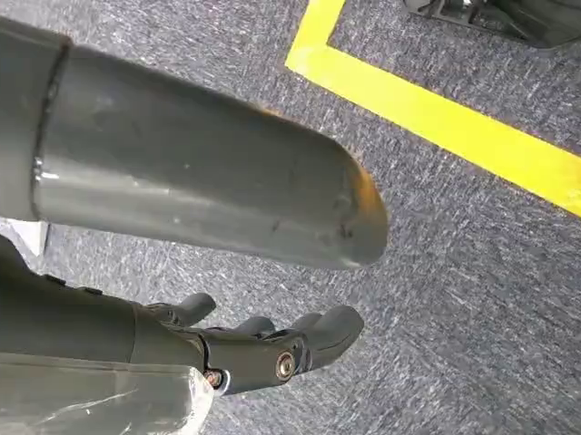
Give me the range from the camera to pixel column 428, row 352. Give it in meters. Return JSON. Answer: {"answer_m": 0.604}
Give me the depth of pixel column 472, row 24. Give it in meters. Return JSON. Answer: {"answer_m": 0.497}
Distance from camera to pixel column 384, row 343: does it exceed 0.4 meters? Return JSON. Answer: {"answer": true}
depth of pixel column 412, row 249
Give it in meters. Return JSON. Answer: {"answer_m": 0.593}
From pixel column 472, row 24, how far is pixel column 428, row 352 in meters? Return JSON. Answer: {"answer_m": 0.450}
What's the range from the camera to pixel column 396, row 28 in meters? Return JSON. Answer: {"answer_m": 0.555}
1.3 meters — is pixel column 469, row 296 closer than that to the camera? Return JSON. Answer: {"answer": true}
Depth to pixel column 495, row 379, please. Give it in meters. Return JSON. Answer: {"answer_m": 0.562}
